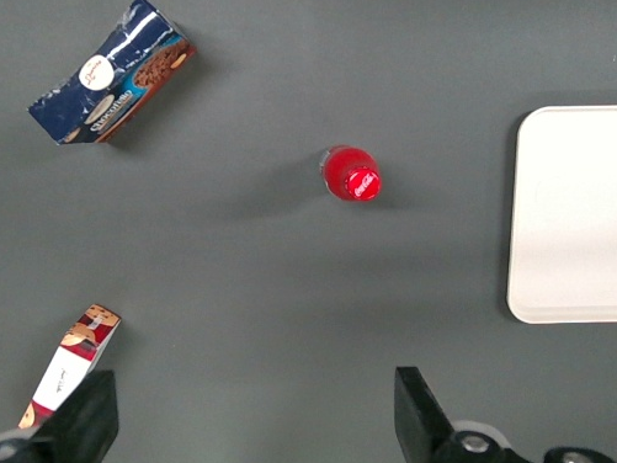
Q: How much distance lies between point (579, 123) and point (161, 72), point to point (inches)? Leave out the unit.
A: 18.8
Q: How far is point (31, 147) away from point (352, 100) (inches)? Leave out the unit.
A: 14.7
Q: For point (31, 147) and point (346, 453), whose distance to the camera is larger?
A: point (346, 453)
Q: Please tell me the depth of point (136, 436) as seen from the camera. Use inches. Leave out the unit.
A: 25.0
